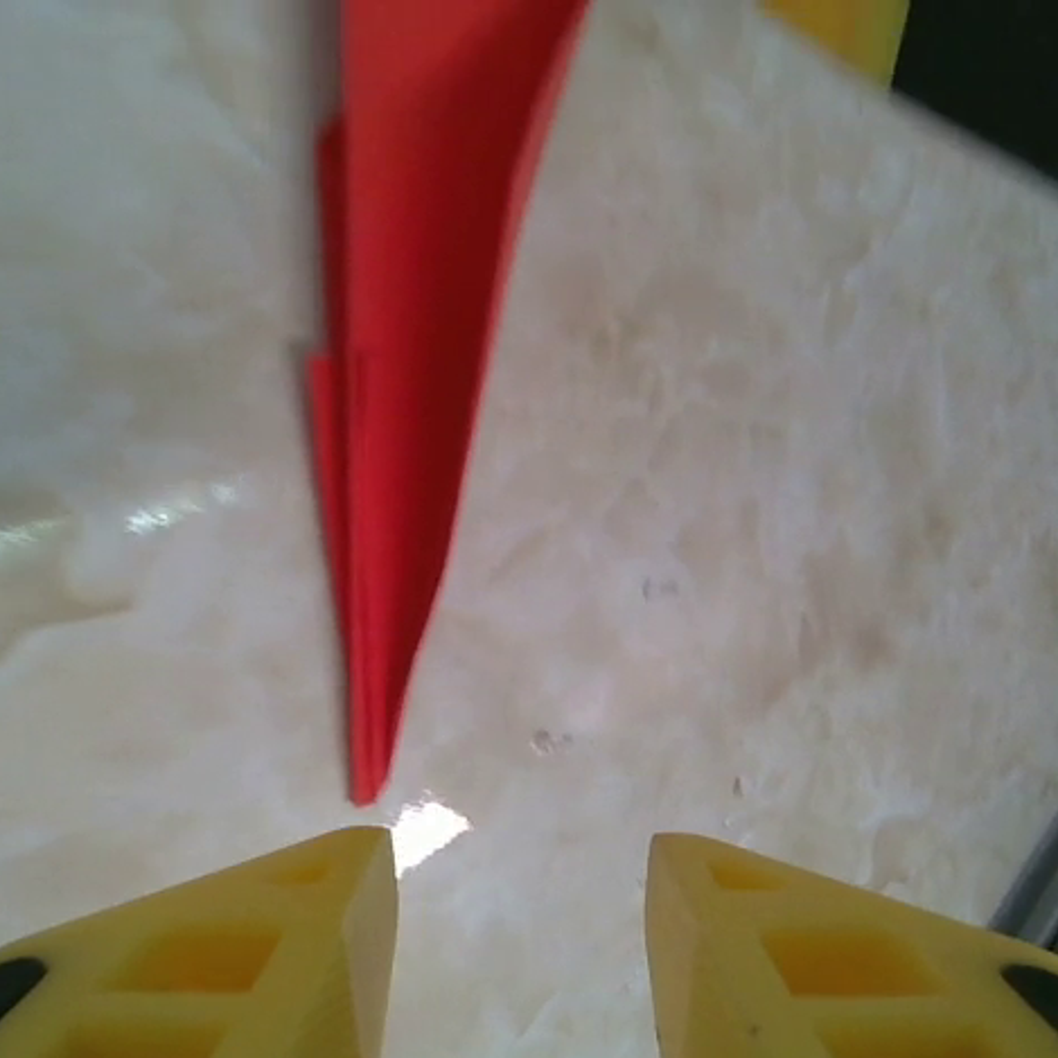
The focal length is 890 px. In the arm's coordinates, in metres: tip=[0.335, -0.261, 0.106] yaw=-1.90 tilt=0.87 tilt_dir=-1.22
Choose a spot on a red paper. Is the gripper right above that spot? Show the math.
Red paper: at (452, 80)
Going straight down, the gripper lands at: (179, 751)
Error right in the image ≈ 0.054 m
Error up in the image ≈ 0.144 m
Image right, in the arm's axes = (cos(yaw), sin(yaw)) = (cos(-1.90), sin(-1.90)) = (-0.323, -0.946)
Image up, in the arm's axes = (-sin(yaw), cos(yaw)) = (0.946, -0.323)
Move = error right * image right + error up * image up = 0.054 * (-0.323, -0.946) + 0.144 * (0.946, -0.323) = (0.119, -0.098) m
Target = tip + move = (0.335, -0.261) + (0.119, -0.098) = (0.454, -0.359) m
Length of the move = sqrt(0.119^2 + (-0.098)^2) = 0.154 m
Lined up (within 0.02 m)? 0.154 >= 0.02, so no
